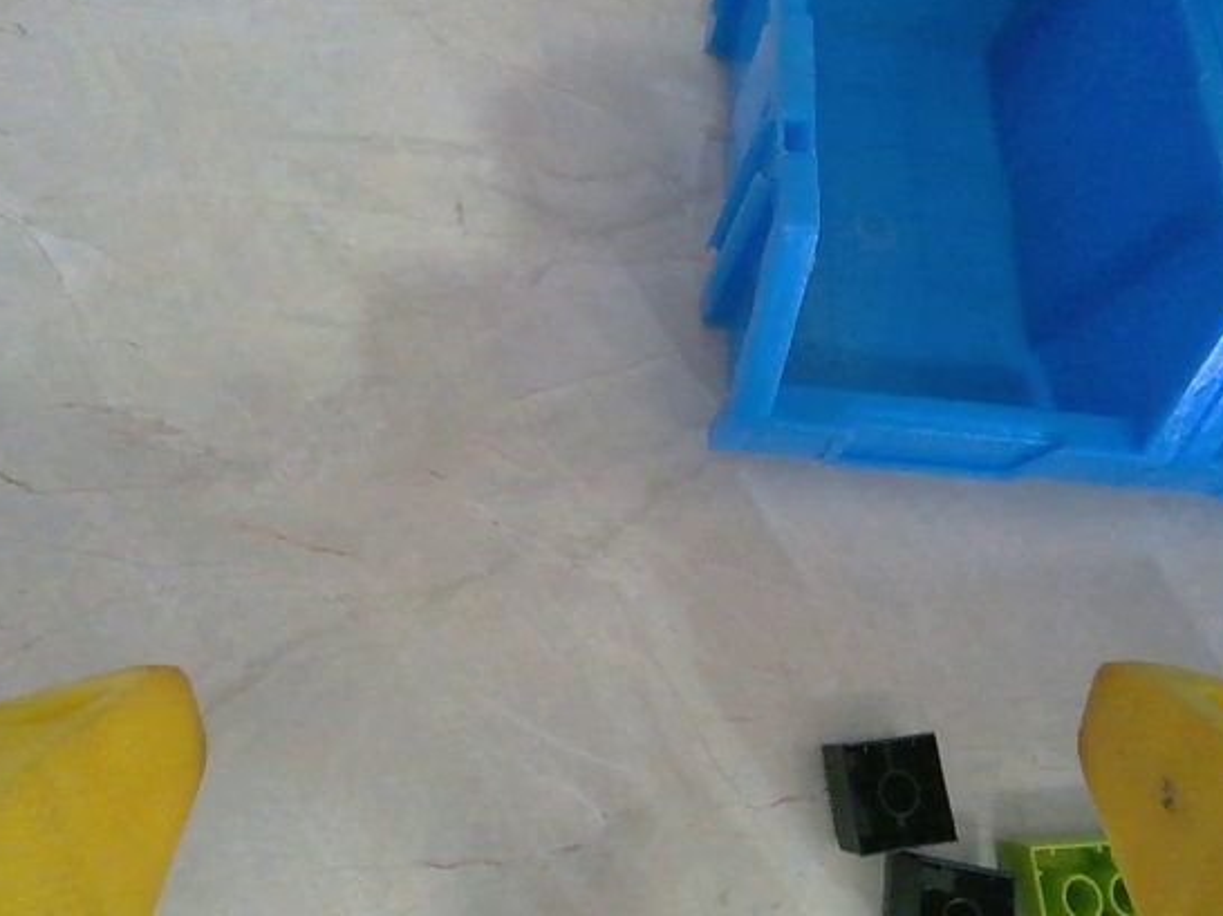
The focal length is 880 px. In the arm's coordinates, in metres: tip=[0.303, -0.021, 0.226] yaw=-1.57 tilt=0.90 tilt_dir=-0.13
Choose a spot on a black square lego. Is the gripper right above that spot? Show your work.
Black square lego: pixel (885, 782)
Spot straight below the gripper: (530, 764)
Gap right in the image ≈ 0.110 m
Gap up in the image ≈ -0.006 m
Image right, in the arm's axes = (cos(yaw), sin(yaw)) = (cos(-1.57), sin(-1.57)) = (0.001, -1.000)
Image up, in the arm's axes = (-sin(yaw), cos(yaw)) = (1.000, 0.001)
Move = gap right × image right + gap up × image up = 0.110 × (0.001, -1.000) + (-0.006) × (1.000, 0.001) = (-0.006, -0.110) m
Goal = tip + move = (0.303, -0.021) + (-0.006, -0.110) = (0.297, -0.131) m
Length of the move = √((-0.006)² + (-0.110)²) = 0.110 m
Lined up (within 0.02 m)? 0.110 ≥ 0.02, so no
